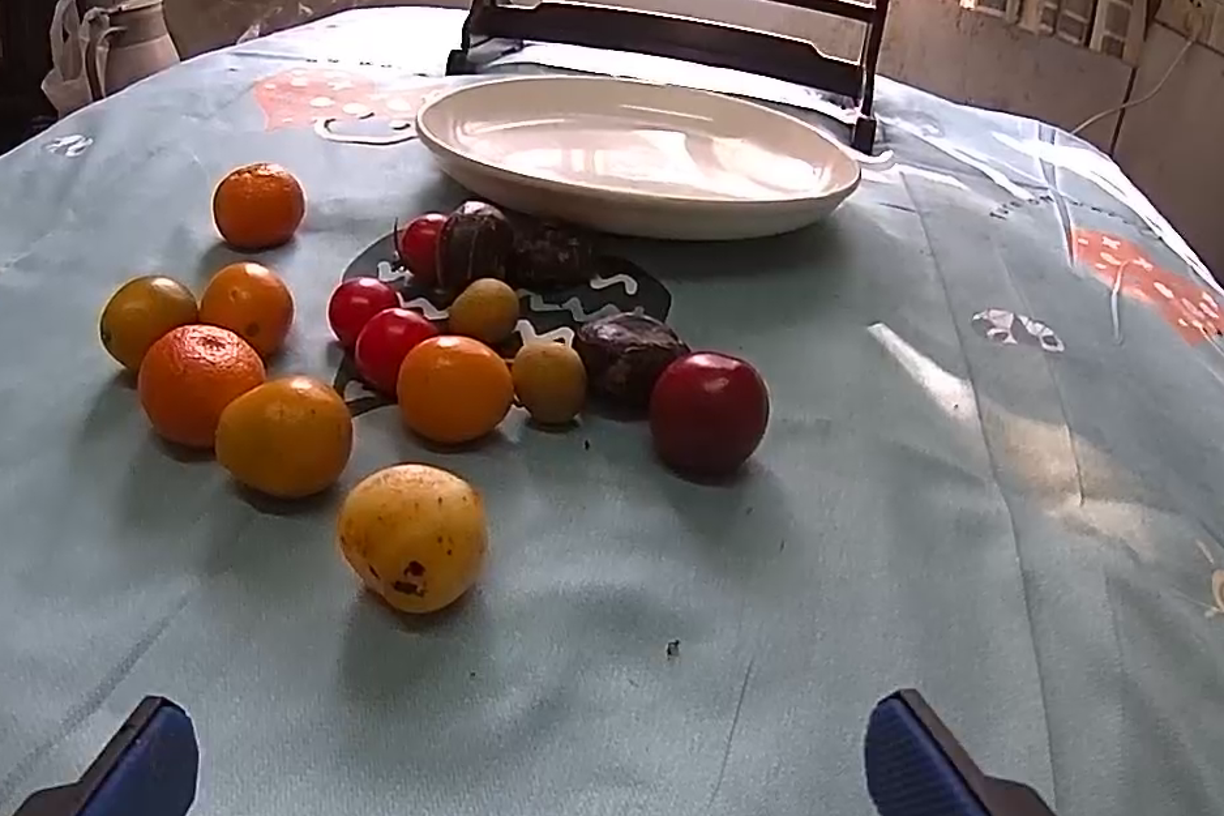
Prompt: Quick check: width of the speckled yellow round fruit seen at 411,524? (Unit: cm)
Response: ~3.7 cm

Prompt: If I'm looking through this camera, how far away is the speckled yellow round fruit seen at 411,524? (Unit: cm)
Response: ~19.7 cm

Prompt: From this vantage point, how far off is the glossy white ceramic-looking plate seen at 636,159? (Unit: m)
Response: ~0.460 m

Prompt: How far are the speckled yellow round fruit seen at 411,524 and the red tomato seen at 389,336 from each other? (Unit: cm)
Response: ~10.0 cm

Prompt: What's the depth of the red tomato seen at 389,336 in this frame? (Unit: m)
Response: ~0.274 m

